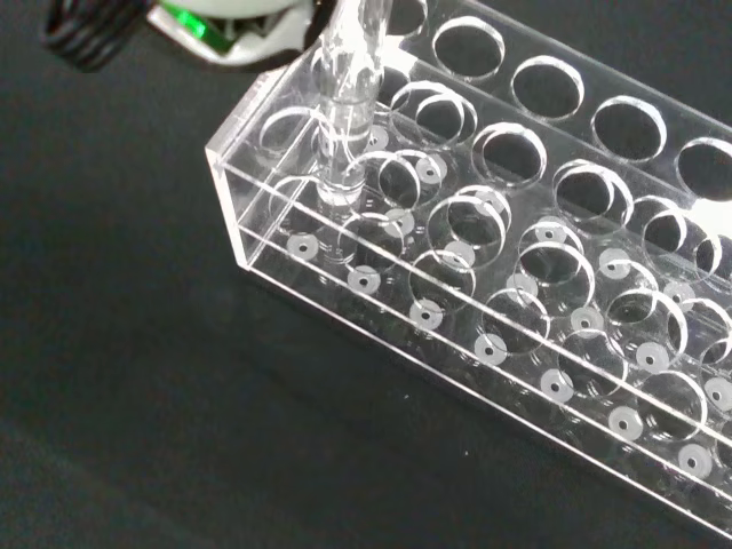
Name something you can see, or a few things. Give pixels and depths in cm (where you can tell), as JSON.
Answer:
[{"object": "tube", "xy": [345, 96], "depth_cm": 18.2}, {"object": "rack", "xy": [502, 285]}]

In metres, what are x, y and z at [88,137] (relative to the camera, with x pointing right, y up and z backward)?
(-0.100, 0.049, -0.251)

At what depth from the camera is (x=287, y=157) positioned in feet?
0.620

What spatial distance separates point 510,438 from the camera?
22.5 centimetres

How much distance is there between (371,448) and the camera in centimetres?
22.0

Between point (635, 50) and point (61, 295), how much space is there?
23.5cm

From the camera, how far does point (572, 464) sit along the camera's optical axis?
0.223 m

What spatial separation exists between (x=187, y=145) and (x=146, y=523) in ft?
0.421

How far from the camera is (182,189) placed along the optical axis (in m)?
0.247

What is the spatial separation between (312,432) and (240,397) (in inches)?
1.01

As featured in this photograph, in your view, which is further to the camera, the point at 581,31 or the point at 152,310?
the point at 581,31

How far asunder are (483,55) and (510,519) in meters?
0.168

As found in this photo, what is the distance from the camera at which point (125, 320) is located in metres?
0.229

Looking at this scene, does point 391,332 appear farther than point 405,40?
Yes

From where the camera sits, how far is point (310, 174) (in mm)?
203

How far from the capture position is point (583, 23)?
28.7 cm

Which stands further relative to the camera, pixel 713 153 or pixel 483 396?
pixel 713 153

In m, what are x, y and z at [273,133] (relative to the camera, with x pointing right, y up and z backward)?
(-0.025, 0.037, -0.181)
